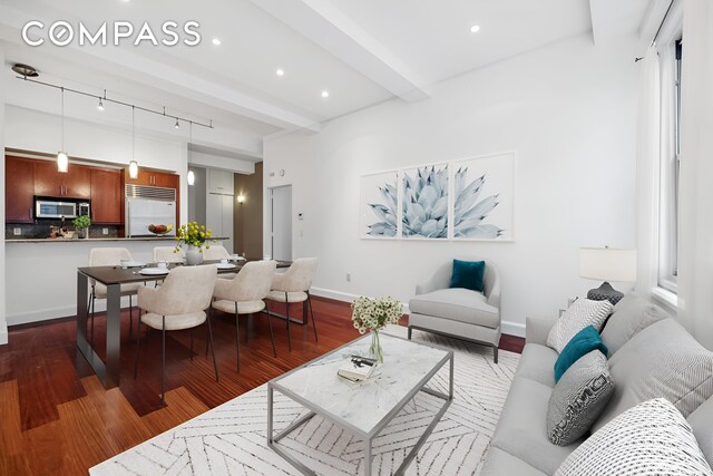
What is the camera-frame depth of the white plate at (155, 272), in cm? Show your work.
Edge pixels: (138, 271), (169, 271)
True span across the line of sight ≈ 27.5 cm
Span in pixels = 169 - 138 = 31 px
Focal length ≈ 300 px
Distance from the camera = focal length × true span / span in pixels = 300 × 27.5 / 31 = 266.1 cm
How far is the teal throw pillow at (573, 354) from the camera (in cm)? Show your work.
Edge pixels: (553, 376), (607, 347)
True span across the line of sight ≈ 31.2 cm
Span in pixels = √((607 - 553)² + (376 - 347)²) = 61 px
Distance from the camera = focal length × true span / span in pixels = 300 × 31.2 / 61 = 153.4 cm
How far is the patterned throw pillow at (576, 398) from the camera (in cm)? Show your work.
Edge pixels: (607, 361), (548, 438)
True span across the line of sight ≈ 37.1 cm
Span in pixels = √((607 - 548)² + (438 - 361)²) = 97 px
Distance from the camera = focal length × true span / span in pixels = 300 × 37.1 / 97 = 114.7 cm
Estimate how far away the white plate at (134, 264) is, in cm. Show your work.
Edge pixels: (120, 264), (144, 263)
True span across the line of sight ≈ 24.9 cm
Span in pixels = √((144 - 120)² + (264 - 263)²) = 24 px
Distance from the camera = focal length × true span / span in pixels = 300 × 24.9 / 24 = 311.2 cm
